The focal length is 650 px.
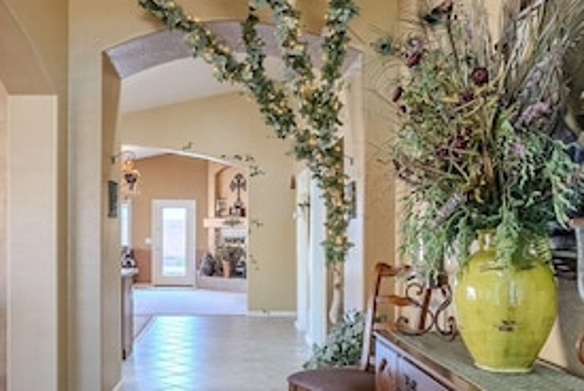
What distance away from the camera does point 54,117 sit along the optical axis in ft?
14.7

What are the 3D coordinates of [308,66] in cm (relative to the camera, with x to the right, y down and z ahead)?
(10, -85, 438)

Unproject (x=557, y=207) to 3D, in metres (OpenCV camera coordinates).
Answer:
(0.76, 0.04, 1.97)

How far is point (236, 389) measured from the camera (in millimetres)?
5564

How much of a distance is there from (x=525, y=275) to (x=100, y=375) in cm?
355

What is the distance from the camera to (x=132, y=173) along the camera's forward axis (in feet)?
41.3

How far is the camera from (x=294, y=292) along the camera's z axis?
10.6 meters

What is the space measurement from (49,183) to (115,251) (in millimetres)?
995

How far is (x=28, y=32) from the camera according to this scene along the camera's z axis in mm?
3840

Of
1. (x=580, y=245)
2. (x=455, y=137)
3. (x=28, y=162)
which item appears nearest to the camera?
(x=580, y=245)

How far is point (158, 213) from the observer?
1593cm

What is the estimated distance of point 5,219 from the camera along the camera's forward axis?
4752 mm

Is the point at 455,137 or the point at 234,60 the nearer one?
the point at 455,137

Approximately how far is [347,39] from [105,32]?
1800 millimetres

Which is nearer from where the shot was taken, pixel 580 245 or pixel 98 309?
pixel 580 245

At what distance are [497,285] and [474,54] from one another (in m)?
0.78

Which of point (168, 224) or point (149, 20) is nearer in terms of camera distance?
point (149, 20)

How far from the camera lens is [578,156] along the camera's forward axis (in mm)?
2281

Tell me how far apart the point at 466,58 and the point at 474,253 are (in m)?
0.65

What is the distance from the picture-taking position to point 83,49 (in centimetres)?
479

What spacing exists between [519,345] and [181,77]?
24.9 ft

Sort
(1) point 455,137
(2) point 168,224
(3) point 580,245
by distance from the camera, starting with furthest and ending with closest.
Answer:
(2) point 168,224 > (1) point 455,137 > (3) point 580,245

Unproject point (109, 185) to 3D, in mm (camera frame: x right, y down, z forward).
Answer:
(-1491, -76, 5153)
